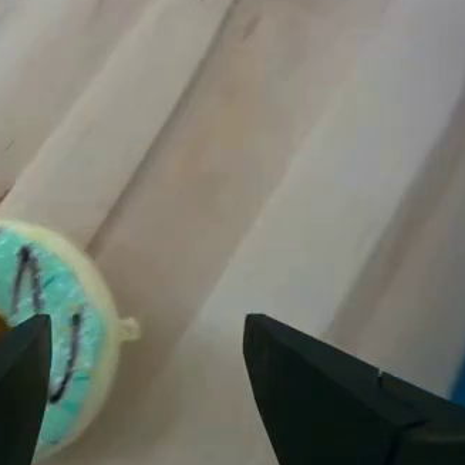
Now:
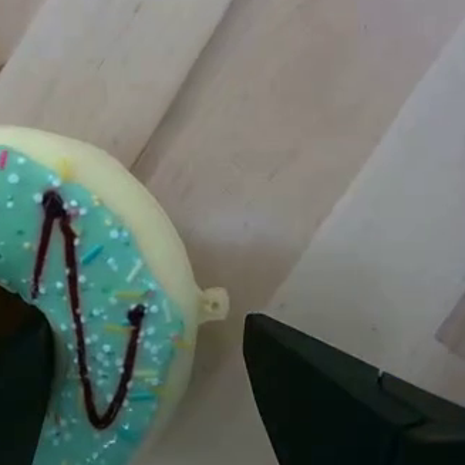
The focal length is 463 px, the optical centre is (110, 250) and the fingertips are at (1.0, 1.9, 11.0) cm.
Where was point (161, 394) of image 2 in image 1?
[94, 377]
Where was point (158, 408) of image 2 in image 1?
[92, 387]
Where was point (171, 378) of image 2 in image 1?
[101, 366]
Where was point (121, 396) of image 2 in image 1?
[67, 378]
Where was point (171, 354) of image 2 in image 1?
[99, 347]
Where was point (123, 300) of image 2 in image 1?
[67, 309]
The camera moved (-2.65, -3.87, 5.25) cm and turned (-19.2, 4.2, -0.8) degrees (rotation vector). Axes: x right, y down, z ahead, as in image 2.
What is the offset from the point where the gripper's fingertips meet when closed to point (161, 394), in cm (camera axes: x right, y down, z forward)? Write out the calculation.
Same point in image 1: (94, 377)
Lens distortion: small
Without the rotation = (94, 377) rotated by (19.2, -4.2, 0.8) degrees = (60, 218)
Parallax in y = 218 - 394 = -176 px
Pixels from centre = 218 - 250 = -32 px
Depth = (focal length * move down - pixels from centre * move ahead) / parallax = (463 * (-3.87) - (-32) * 5.25) / (-176) = (-1791.81 - (-168)) / (-176) = -1623.81 / (-176) = 9.2 cm
Right of the camera = (x - centre x) * depth / focal length = (161 - 110) * 9.2 / 463 = 1.0 cm
Down from the camera = (y - centre y) * depth / focal length = (394 - 250) * 9.2 / 463 = 2.9 cm
Offset = (right, down, depth) - fingertips = (1.0, 2.9, 9.2) - (1.0, 1.9, 11.0) = (0.0, 1.0, -1.8) cm
Between the fingers? yes
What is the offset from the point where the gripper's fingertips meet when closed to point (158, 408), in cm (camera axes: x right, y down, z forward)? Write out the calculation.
Same point in image 1: (92, 387)
Lens distortion: small
Without the rotation = (92, 387) rotated by (19.2, -4.2, 0.8) degrees = (58, 228)
Parallax in y = 228 - 408 = -180 px
Pixels from centre = 228 - 250 = -22 px
Depth = (focal length * move down - pixels from centre * move ahead) / parallax = (463 * (-3.87) - (-22) * 5.25) / (-180) = (-1791.81 - (-115.5)) / (-180) = -1676.31 / (-180) = 9.3 cm
Right of the camera = (x - centre x) * depth / focal length = (158 - 110) * 9.3 / 463 = 1.0 cm
Down from the camera = (y - centre y) * depth / focal length = (408 - 250) * 9.3 / 463 = 3.2 cm
Offset = (right, down, depth) - fingertips = (1.0, 3.2, 9.3) - (1.0, 1.9, 11.0) = (0.0, 1.3, -1.7) cm
Between the fingers? yes
